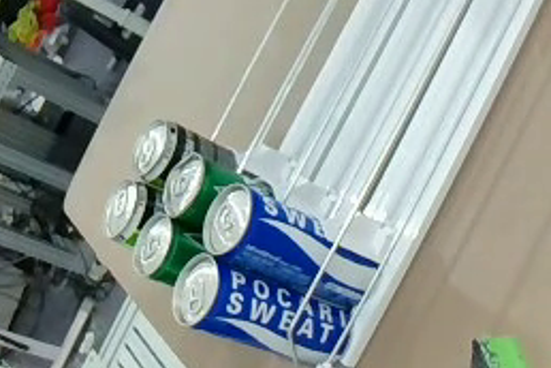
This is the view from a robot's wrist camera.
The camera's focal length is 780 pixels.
Prompt: How wide must the gripper open to fit around the blue Pocari Sweat can near (223, 300)?
a: 67mm b: 46mm
Response: b

Prompt: Depth-wise, the blue Pocari Sweat can near (223, 300) or the can rack: which comes first?
a: the blue Pocari Sweat can b: the can rack
Response: a

Prompt: Measure the blue Pocari Sweat can near (223, 300) for me, longest side.
a: 131mm b: 206mm c: 53mm d: 83mm
Response: a

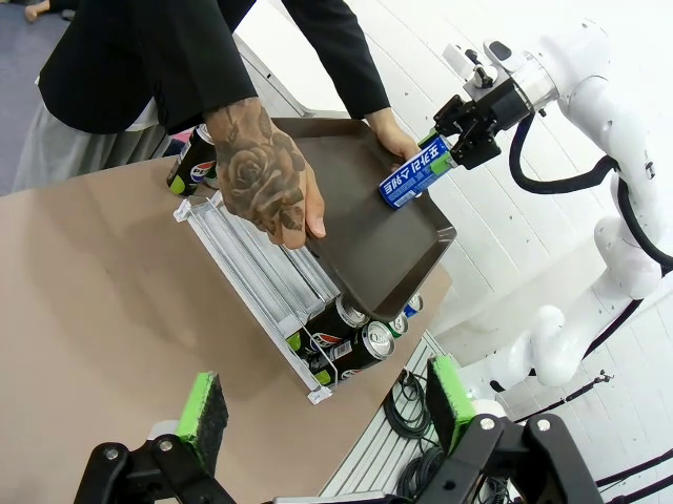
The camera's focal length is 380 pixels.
Prompt: How wide must the gripper open to fit around the blue can near (431, 163)?
a: 51mm b: 29mm c: 90mm
Response: a

Prompt: Depth-wise, the can rack or the blue can near (431, 163): which comes first?
a: the blue can b: the can rack
Response: a

